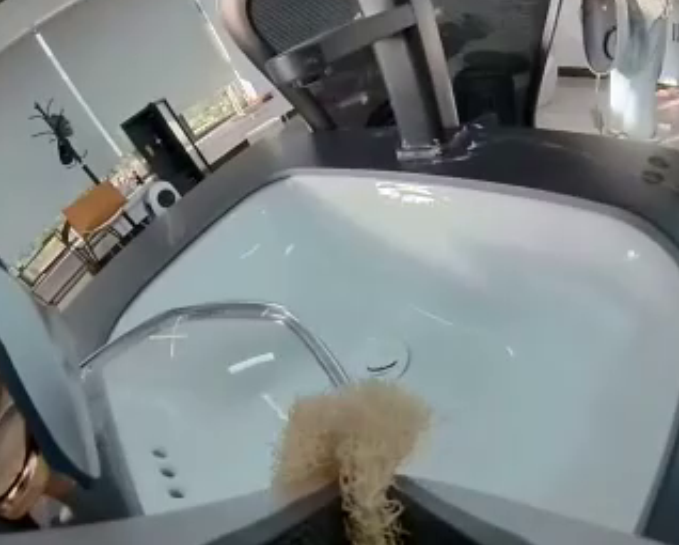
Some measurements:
pixel (x=445, y=114) depth ... 25 centimeters
pixel (x=379, y=78) camera depth ... 47 centimeters
pixel (x=137, y=71)/pixel (x=592, y=127) farther from lens ... Pixel (x=137, y=71)
depth of pixel (x=77, y=306) ... 41 centimeters
